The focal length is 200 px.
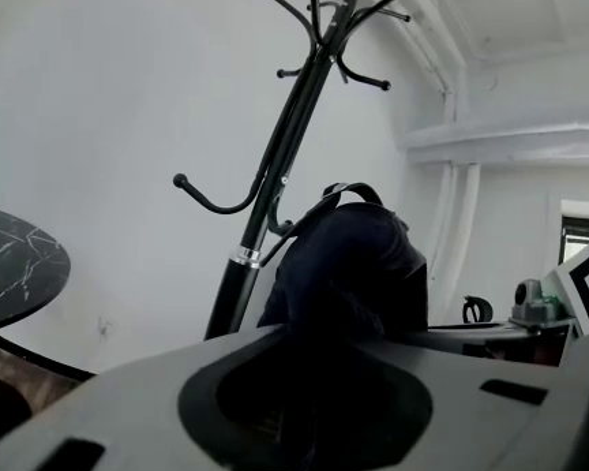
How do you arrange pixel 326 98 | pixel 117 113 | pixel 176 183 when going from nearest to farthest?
pixel 176 183, pixel 117 113, pixel 326 98

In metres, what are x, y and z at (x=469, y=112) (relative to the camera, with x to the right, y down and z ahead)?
(1.236, -0.850, 1.033)

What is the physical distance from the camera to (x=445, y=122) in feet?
4.512

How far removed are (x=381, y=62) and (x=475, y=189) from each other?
1.190 metres

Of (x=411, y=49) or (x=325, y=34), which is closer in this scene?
(x=325, y=34)

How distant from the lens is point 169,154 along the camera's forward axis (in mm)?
727

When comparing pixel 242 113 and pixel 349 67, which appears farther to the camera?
pixel 349 67

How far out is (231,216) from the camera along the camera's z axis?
89.4 cm

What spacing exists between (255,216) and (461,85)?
1934 mm

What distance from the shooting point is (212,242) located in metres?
0.868

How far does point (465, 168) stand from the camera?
4.110 ft

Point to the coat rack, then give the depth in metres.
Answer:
[292,135], 0.288 metres

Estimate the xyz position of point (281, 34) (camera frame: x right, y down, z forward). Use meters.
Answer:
(-0.076, -1.100, 0.842)

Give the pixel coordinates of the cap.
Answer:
(345, 273)

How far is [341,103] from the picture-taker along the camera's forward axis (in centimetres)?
110.1

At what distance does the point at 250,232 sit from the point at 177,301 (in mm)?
751

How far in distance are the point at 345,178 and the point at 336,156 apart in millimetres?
146

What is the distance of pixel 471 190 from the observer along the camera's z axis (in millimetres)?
1172

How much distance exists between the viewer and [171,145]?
2.370 ft
